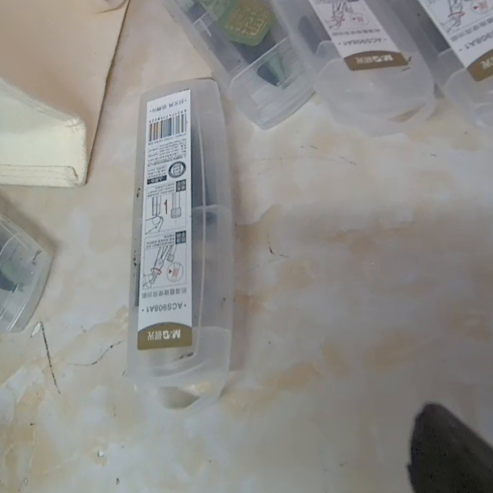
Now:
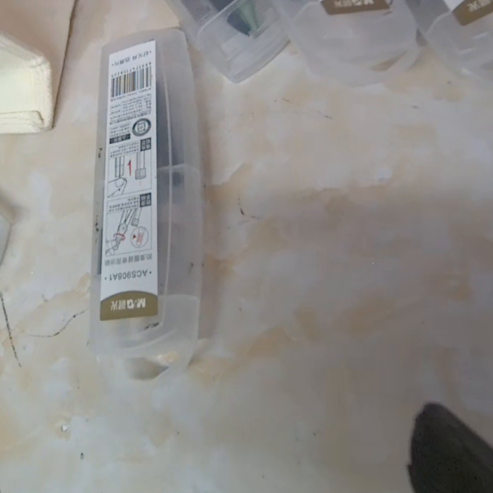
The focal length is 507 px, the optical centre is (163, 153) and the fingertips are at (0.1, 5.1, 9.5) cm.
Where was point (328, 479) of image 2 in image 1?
out of view
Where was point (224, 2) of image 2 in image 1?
[254, 56]
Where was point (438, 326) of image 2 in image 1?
[459, 364]
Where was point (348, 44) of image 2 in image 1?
[370, 96]
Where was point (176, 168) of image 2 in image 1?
[209, 208]
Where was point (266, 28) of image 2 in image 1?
[293, 80]
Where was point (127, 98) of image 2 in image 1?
[164, 142]
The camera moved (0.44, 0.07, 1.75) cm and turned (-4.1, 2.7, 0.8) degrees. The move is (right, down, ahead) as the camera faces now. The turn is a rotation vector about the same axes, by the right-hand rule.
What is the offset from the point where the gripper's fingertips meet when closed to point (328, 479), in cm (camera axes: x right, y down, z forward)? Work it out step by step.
Match in image 1: out of view, so can't triangulate
Estimated depth ≈ 15.6 cm
Right of the camera ≈ 5.1 cm
Down from the camera ≈ 9.4 cm
Offset = (right, down, depth) - fingertips = (5.1, 9.4, 15.6) - (0.1, 5.1, 9.5) = (5.0, 4.3, 6.1) cm
Is that point where the fingertips would close? no
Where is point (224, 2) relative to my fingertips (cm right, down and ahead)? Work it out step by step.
Match in image 1: (254, 56)
Lens distortion: small, but non-square pixels can throw off triangulation
Estimated depth ≈ 21.9 cm
Right of the camera ≈ 2.6 cm
Down from the camera ≈ -6.1 cm
Offset = (right, down, depth) - fingertips = (2.6, -6.1, 21.9) - (0.1, 5.1, 9.5) = (2.5, -11.2, 12.4) cm
Is that point where the fingertips would close? no
